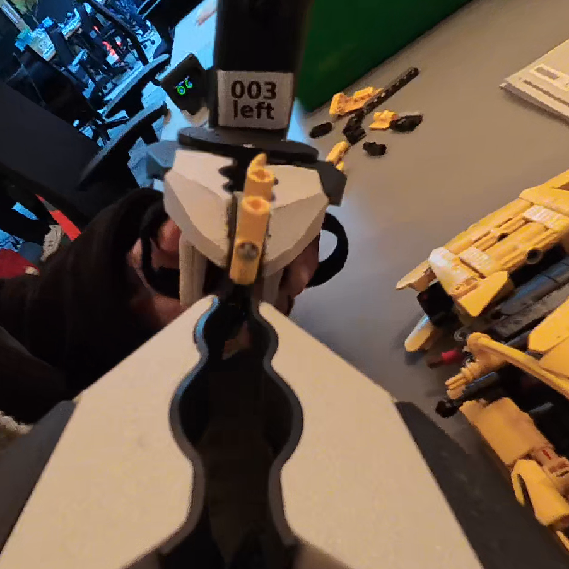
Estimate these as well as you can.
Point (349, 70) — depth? roughly 57.3 centimetres
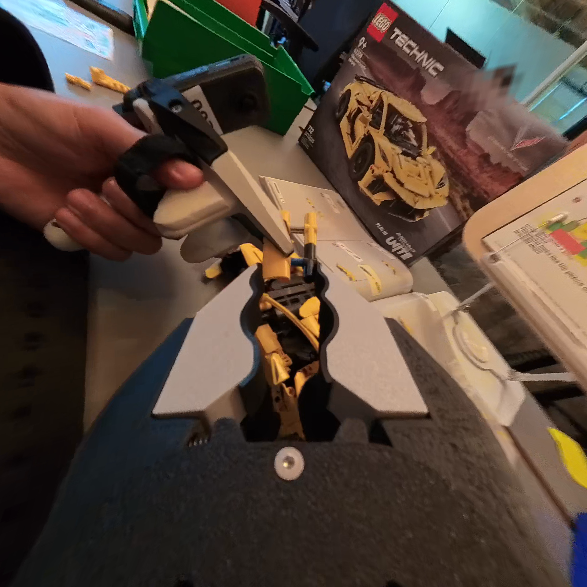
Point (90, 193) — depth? roughly 15.1 centimetres
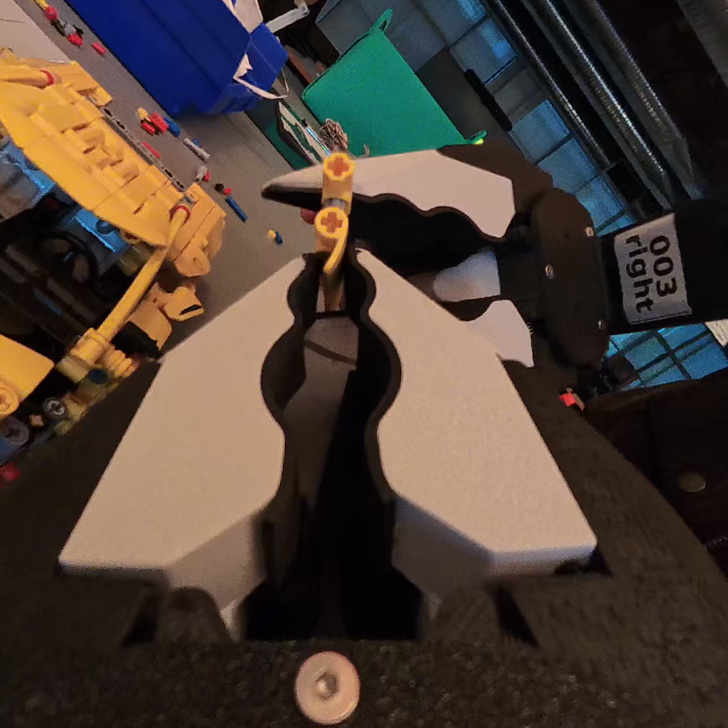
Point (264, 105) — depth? roughly 86.2 centimetres
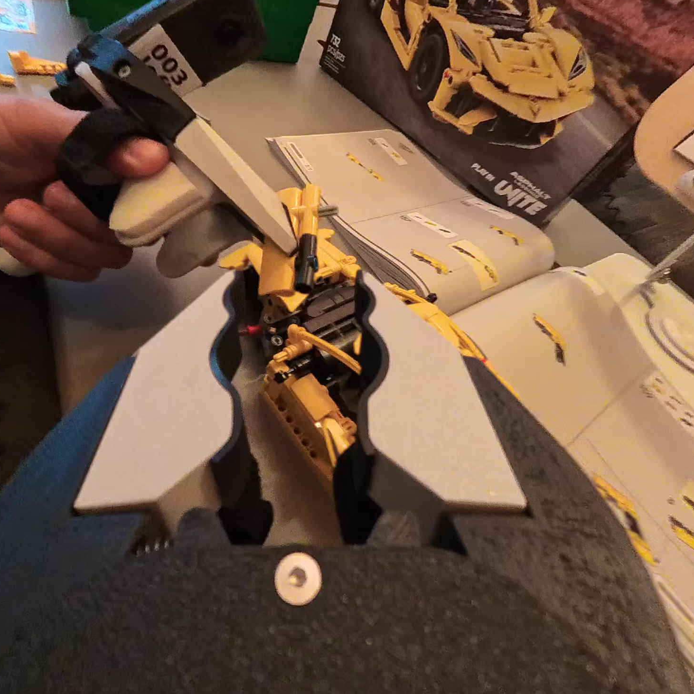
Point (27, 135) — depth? roughly 14.6 centimetres
